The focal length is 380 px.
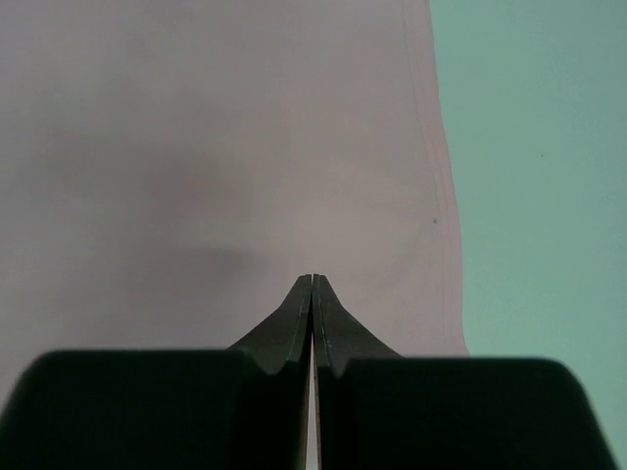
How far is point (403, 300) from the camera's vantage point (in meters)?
0.25

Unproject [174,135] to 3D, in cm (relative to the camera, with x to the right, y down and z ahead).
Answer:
(-7.4, -5.6, 20.3)

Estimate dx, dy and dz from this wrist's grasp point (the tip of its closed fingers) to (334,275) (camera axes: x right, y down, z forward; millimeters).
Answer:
(14, 4, 85)

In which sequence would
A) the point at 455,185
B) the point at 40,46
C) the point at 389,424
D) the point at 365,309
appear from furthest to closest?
the point at 455,185 → the point at 365,309 → the point at 40,46 → the point at 389,424

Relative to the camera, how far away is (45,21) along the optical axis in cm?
18.2

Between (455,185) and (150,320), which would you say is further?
(455,185)

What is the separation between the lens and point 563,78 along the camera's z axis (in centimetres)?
30.9

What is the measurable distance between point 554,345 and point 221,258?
27.1cm

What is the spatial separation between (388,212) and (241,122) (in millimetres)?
107

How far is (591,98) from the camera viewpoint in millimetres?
321

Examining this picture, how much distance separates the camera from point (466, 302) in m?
0.27

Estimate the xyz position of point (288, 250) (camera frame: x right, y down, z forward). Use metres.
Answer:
(-0.015, 0.006, 0.225)

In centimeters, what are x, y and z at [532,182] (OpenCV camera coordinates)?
(17.0, -4.5, 29.6)

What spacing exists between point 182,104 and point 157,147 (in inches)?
1.07

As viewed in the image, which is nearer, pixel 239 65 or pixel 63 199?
pixel 63 199

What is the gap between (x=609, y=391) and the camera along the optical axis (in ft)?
1.07

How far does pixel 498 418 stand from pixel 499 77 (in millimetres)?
314

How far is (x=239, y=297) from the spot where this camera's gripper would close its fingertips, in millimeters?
78

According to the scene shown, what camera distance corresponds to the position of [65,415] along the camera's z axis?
3.0 cm

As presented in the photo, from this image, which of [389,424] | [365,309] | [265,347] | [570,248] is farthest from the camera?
[570,248]

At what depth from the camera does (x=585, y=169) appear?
0.32 m

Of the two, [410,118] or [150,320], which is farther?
[410,118]

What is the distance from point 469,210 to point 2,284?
0.912 feet

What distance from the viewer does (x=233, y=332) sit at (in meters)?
0.21

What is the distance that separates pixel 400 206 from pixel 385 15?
0.12m

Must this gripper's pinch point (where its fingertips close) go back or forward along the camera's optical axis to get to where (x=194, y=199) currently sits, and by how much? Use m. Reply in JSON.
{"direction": "forward", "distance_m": 0.057}

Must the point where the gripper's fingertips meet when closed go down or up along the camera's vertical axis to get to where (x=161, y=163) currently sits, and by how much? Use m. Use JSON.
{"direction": "up", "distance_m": 0.058}
